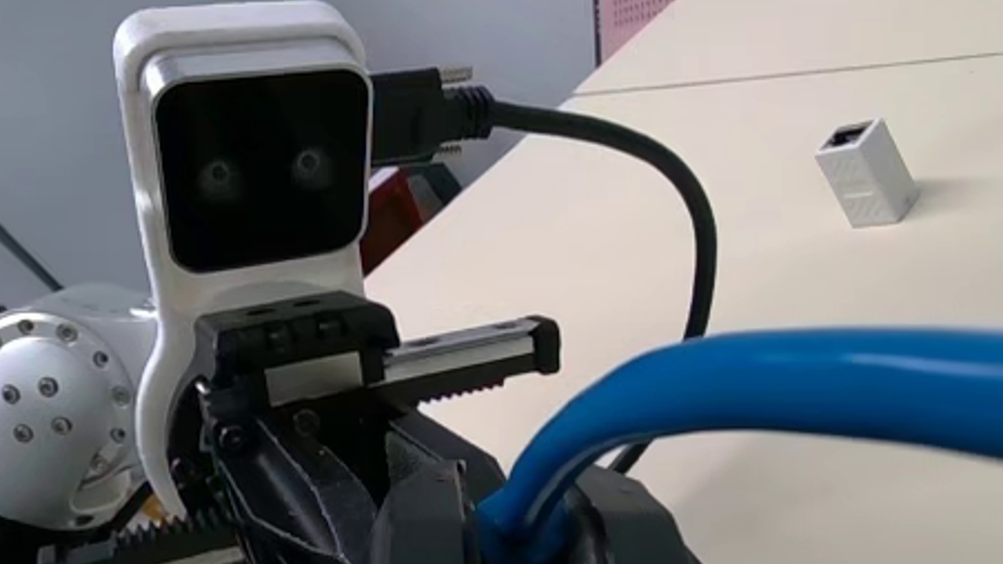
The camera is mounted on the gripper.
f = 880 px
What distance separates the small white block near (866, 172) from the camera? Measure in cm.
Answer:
Around 29.9 centimetres.
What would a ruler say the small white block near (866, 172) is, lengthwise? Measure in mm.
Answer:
Around 38 millimetres.
